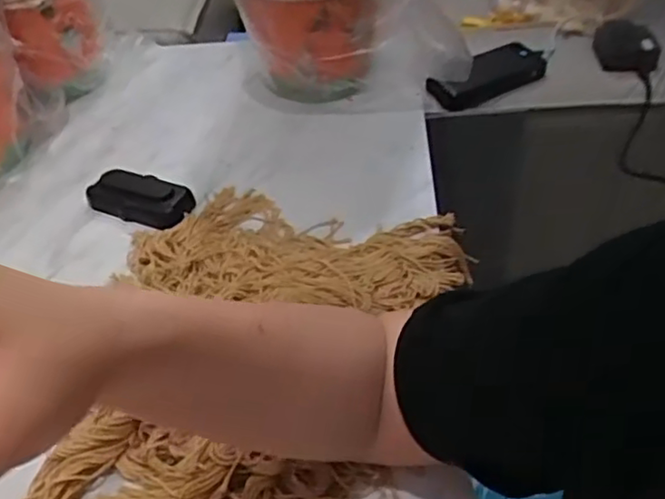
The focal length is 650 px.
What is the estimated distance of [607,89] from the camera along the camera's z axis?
2.868ft

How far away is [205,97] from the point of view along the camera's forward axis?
78.7 centimetres

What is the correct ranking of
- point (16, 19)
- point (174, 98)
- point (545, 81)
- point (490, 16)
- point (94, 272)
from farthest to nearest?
point (490, 16) > point (545, 81) > point (174, 98) > point (16, 19) > point (94, 272)

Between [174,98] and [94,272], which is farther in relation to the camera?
[174,98]

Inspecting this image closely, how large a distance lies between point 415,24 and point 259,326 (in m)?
0.516

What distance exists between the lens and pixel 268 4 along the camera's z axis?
67.5cm

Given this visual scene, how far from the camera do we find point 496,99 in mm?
870

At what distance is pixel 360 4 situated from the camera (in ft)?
2.241

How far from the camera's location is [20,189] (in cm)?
69.0

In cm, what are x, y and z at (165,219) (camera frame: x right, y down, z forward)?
(-15.8, -2.9, 61.9)

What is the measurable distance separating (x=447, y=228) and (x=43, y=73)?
20.11 inches

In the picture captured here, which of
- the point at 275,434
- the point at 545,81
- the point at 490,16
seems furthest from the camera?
the point at 490,16

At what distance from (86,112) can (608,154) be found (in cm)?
70.4

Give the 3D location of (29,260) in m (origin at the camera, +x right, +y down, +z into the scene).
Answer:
(-0.282, 0.011, 0.609)

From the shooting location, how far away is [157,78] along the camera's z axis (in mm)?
821

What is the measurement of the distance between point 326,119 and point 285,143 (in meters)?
0.060

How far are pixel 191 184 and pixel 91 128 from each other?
175mm

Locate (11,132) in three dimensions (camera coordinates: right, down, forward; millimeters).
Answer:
(-343, -125, 699)

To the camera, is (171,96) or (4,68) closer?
(4,68)

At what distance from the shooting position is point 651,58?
2.862ft

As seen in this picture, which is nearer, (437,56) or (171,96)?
(437,56)

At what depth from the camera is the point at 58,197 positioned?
0.680 metres

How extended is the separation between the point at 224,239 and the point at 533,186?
53.3 centimetres
